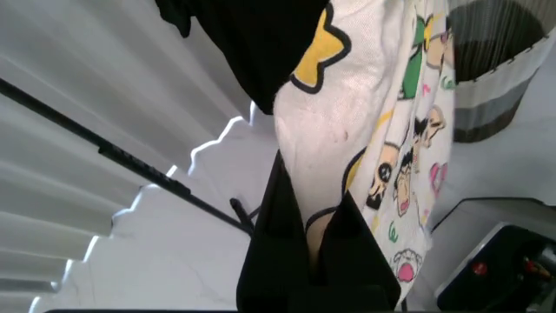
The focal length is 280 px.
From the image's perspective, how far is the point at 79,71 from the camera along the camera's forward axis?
1.030 meters

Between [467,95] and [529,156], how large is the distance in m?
0.460

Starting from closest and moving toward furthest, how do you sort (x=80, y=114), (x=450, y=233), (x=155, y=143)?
(x=450, y=233) < (x=80, y=114) < (x=155, y=143)

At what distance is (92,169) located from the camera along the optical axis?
4.316ft

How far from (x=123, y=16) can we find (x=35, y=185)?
0.823m

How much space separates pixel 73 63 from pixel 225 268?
95.9 centimetres

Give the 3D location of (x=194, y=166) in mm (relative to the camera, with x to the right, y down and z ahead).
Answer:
(-427, 45, 1482)

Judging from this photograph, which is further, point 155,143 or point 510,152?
point 155,143

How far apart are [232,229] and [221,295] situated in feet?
0.846

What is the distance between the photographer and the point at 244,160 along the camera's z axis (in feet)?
4.536

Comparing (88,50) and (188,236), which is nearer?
(88,50)

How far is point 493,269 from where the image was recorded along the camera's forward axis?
25.35 inches

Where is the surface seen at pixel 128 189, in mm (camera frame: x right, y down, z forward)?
(-783, 170, 1495)

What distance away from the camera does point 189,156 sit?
1.527 metres

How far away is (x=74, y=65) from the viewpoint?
3.316 feet

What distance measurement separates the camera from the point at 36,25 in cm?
88.7

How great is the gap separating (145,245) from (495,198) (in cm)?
138.4

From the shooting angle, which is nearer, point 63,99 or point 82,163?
point 63,99

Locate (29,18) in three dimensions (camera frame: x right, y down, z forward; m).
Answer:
(-0.763, -0.433, 0.870)

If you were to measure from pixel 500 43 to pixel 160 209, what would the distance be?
160.0cm

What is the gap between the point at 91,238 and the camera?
144.5 centimetres

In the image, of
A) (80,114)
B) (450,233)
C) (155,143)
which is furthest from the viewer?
(155,143)

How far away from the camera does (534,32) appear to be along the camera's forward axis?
82.8 cm
